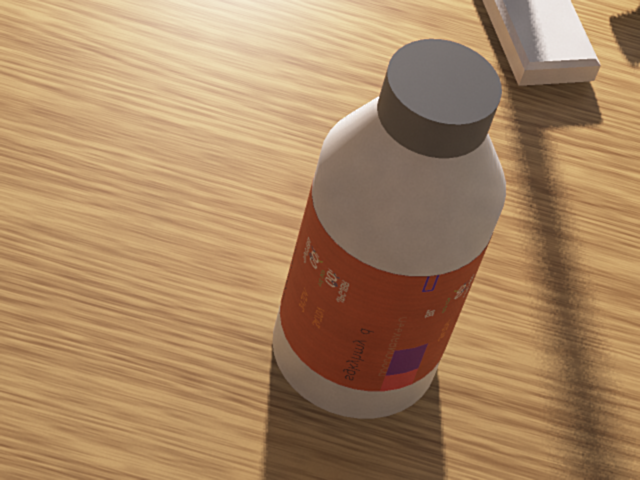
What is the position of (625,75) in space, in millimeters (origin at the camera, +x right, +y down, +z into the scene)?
(113, -61, 614)

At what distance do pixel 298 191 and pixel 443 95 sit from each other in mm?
138

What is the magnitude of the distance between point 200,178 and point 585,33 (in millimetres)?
160

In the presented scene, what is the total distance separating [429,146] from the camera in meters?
0.420

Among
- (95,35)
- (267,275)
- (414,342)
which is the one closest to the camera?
(414,342)

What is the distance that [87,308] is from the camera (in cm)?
50.6

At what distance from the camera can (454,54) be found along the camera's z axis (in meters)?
0.429

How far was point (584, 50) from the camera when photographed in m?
0.600

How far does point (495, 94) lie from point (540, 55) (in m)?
0.178

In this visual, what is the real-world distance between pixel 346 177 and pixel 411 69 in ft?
0.113

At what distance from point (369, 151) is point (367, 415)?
3.95 inches

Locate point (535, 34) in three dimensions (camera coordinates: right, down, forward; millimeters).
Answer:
(78, -75, 601)

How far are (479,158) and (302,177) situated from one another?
131 millimetres

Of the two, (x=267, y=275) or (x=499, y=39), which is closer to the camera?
(x=267, y=275)

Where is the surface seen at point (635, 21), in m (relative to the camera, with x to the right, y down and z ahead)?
(0.121, -0.084, 0.633)

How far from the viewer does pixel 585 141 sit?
588 mm

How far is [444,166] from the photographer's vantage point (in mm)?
426

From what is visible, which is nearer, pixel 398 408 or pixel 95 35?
pixel 398 408

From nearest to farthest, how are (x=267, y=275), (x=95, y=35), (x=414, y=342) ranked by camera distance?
1. (x=414, y=342)
2. (x=267, y=275)
3. (x=95, y=35)

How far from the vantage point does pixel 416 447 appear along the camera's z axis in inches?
19.51

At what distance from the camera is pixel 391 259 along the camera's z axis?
1.441ft

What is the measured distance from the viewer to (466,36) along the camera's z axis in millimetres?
612

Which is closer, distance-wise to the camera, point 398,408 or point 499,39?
point 398,408
